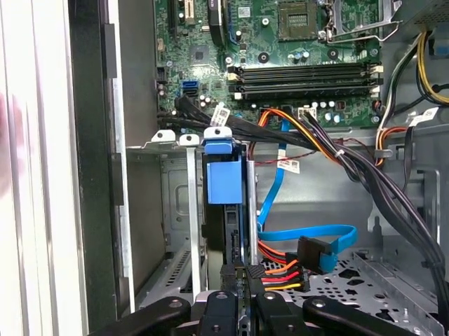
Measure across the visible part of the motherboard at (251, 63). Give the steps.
Real span ~ 24.1 cm
Edges: (157, 63), (379, 63)
Span in pixels = 379 - 157 = 222 px
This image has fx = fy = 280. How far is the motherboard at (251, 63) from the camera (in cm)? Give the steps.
Depth = focal length * real span / span in pixels = 280 * 24.1 / 222 = 30.4 cm
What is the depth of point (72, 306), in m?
0.354
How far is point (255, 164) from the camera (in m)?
0.330
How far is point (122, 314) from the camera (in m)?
0.170
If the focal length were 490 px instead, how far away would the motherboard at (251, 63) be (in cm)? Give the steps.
Depth = focal length * real span / span in pixels = 490 * 24.1 / 222 = 53.2 cm
